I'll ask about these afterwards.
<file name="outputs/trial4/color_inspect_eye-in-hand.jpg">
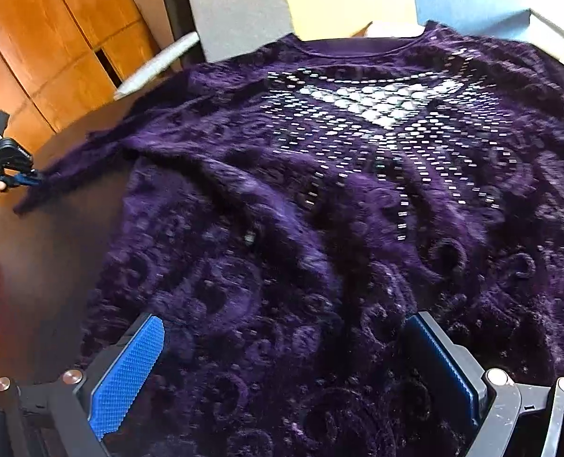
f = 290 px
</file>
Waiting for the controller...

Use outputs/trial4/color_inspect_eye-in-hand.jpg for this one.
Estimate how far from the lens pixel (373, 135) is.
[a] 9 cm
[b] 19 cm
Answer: b
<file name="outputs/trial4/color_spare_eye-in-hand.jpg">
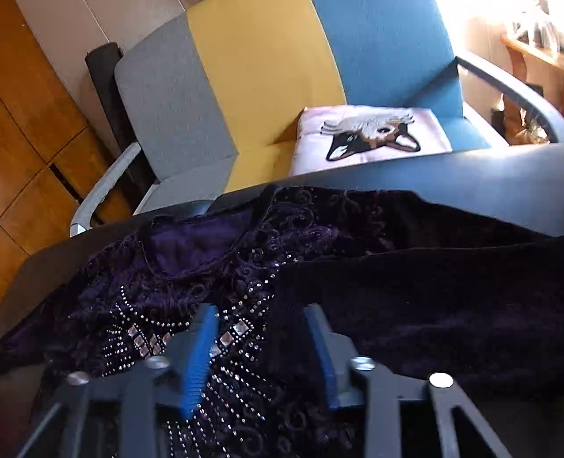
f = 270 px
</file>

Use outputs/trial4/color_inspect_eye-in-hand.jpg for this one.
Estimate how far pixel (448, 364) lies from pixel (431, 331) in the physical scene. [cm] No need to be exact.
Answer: 2 cm
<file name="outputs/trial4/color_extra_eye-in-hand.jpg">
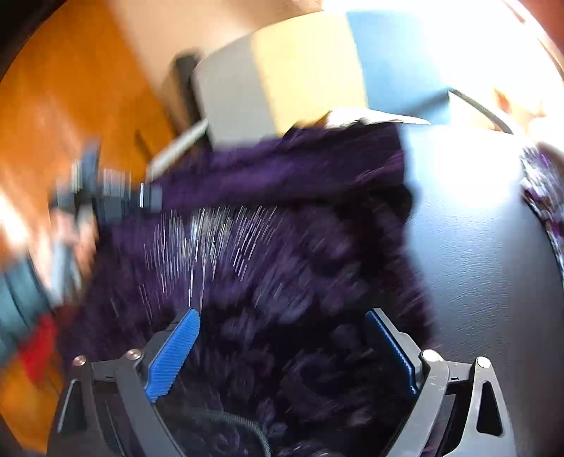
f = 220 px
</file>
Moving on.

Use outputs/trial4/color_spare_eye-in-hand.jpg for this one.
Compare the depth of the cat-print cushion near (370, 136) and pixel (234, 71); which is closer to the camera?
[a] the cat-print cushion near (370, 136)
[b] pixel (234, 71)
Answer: a
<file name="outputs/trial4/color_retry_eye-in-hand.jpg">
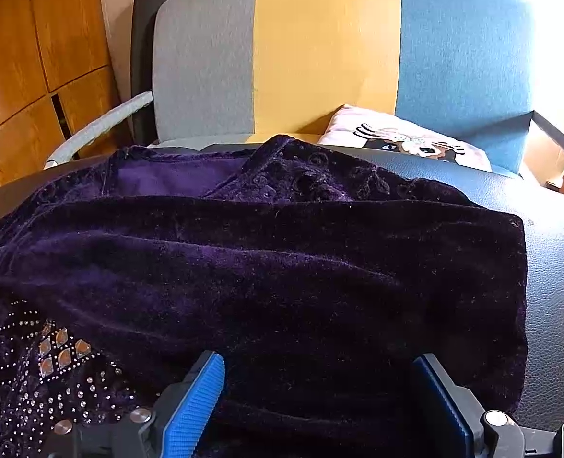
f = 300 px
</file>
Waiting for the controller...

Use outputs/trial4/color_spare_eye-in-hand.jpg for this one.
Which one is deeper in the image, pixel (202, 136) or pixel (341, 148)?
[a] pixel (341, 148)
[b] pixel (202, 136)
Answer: b
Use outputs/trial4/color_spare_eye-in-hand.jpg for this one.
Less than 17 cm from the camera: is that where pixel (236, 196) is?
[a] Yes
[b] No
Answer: b
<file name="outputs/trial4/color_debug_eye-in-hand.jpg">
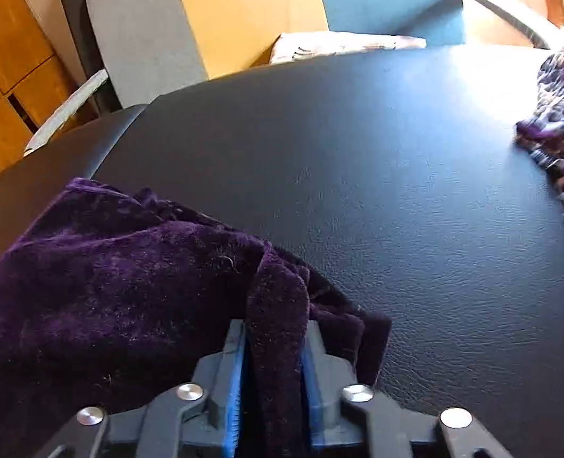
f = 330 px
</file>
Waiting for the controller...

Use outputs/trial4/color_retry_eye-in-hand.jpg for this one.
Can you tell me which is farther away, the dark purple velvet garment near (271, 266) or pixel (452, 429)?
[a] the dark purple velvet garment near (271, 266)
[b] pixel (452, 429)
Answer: a
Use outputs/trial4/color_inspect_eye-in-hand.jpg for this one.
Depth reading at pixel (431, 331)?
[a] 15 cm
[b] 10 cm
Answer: b
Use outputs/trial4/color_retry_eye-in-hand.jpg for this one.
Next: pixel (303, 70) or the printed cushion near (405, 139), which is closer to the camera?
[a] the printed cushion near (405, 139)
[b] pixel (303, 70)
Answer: a
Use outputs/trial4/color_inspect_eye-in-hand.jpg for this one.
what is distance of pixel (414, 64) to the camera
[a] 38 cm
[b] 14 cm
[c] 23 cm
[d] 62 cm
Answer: c
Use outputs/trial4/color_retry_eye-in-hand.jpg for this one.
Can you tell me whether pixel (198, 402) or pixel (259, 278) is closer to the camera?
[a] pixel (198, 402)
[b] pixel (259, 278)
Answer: a
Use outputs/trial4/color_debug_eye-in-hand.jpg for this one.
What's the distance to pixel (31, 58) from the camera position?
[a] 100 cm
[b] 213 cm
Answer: a
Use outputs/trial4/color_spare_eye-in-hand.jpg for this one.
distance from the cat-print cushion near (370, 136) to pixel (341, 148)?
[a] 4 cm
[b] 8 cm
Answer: b
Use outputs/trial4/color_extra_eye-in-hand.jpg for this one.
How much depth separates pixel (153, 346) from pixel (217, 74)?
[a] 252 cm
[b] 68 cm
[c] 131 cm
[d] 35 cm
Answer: b
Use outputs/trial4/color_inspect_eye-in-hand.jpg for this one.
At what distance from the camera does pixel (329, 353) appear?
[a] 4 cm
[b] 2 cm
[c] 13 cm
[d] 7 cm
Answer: c
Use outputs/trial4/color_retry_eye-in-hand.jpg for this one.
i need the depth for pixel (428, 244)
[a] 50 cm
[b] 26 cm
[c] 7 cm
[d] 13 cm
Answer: d
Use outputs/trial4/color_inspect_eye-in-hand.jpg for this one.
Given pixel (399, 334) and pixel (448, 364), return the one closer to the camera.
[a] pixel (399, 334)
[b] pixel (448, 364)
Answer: b
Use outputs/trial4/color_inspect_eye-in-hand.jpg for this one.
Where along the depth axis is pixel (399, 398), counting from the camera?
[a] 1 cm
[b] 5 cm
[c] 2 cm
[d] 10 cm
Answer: d
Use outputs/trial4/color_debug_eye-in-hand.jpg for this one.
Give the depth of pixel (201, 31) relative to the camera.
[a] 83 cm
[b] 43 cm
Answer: a
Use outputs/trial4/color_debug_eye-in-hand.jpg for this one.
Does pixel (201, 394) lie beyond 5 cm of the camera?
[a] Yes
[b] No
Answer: a
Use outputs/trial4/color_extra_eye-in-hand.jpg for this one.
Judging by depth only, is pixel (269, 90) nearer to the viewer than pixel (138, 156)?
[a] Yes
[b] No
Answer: a
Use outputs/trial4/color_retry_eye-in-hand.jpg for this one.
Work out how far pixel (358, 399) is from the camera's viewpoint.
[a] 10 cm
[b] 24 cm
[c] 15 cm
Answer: a
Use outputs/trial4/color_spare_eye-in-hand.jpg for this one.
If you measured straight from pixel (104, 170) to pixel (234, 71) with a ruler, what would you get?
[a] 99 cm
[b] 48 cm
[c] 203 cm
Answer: a
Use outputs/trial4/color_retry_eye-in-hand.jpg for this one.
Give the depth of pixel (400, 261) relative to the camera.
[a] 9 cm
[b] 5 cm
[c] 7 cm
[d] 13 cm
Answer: d
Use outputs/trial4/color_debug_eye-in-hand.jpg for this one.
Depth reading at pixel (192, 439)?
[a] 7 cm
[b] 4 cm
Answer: a
